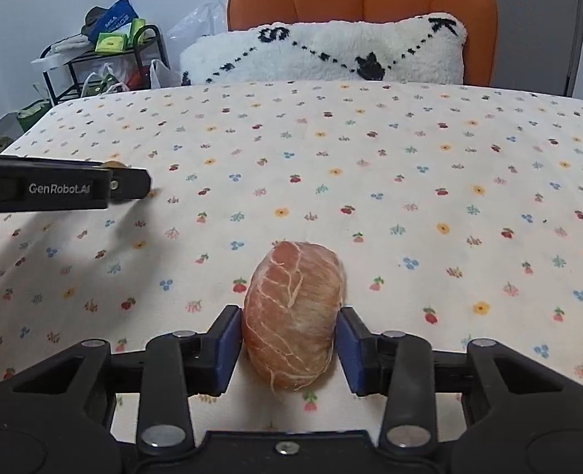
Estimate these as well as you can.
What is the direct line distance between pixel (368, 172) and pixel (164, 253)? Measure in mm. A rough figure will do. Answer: 130
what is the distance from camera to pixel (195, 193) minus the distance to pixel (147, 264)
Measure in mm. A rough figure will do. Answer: 43
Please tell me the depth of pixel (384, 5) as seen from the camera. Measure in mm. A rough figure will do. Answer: 672
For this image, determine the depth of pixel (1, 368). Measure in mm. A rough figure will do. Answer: 164
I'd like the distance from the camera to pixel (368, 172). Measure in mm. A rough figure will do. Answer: 253
